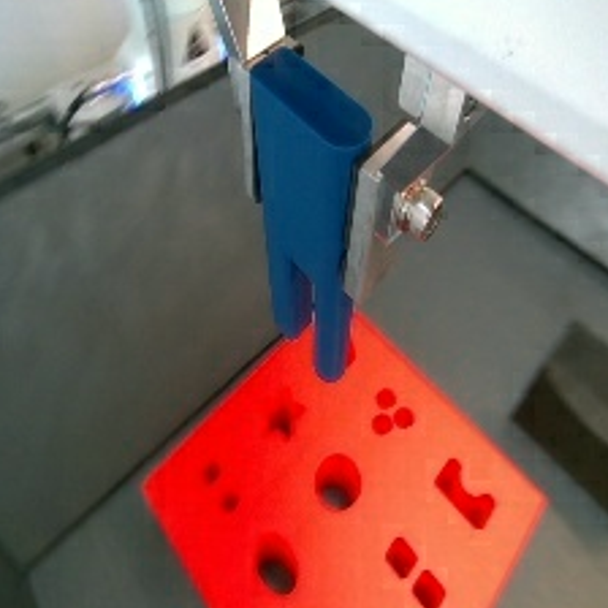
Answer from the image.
Q1. I need the actual distance from the point at (386, 416) to the point at (424, 400), not the on-screen one.
1) 0.005 m
2) 0.020 m
3) 0.038 m
4) 0.010 m
A1. 3

Q2. What depth does the camera see the point at (348, 416) at?
1) 0.194 m
2) 1.392 m
3) 0.722 m
4) 0.374 m
A2. 4

Q3. Is the point at (158, 61) further back in the scene than the point at (386, 533)?
1) Yes
2) No
A3. 1

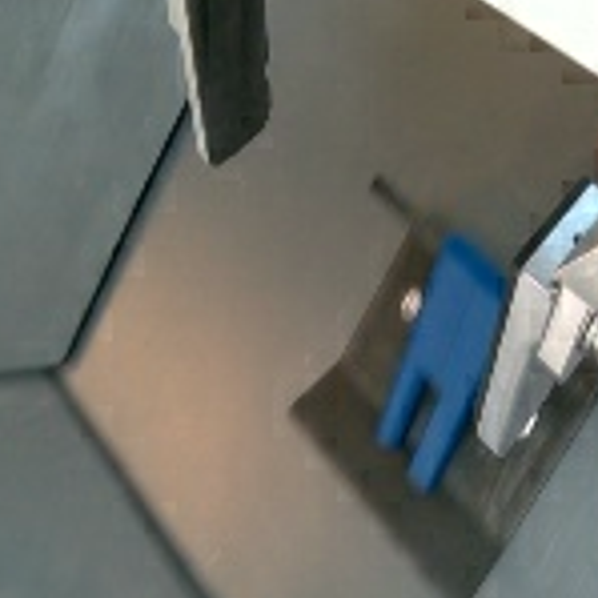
Q4. I need the actual distance from the point at (6, 363) to the point at (559, 367), not the on-screen one.
1) 1.580 m
2) 0.665 m
3) 0.432 m
4) 1.025 m
A4. 3

Q5. What depth does the camera see the point at (66, 30) at?
1) 0.407 m
2) 0.768 m
A5. 1

Q6. Is the point at (587, 294) further back in the scene than the point at (347, 575)?
1) No
2) Yes
A6. 1

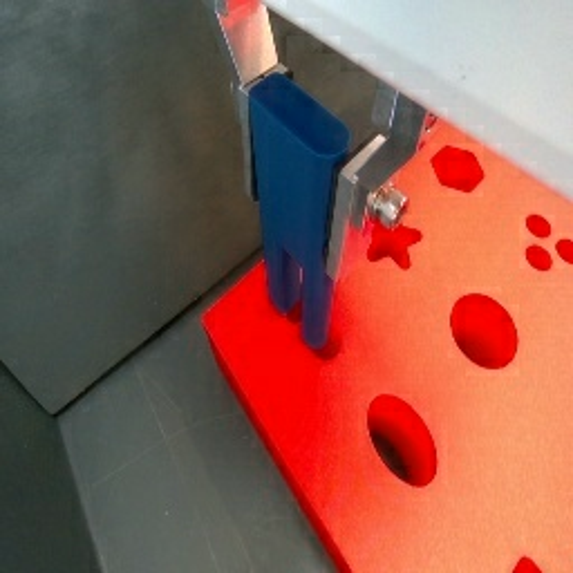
Q7. I need the actual distance from the point at (477, 435) to the point at (97, 540), not the on-screen one.
1) 0.214 m
2) 0.141 m
A7. 1

Q8. What depth does the camera see the point at (468, 442) at?
1) 0.168 m
2) 0.098 m
A8. 1

Q9. Is the point at (520, 451) further back in the scene than the point at (81, 332)?
1) No
2) Yes
A9. 1

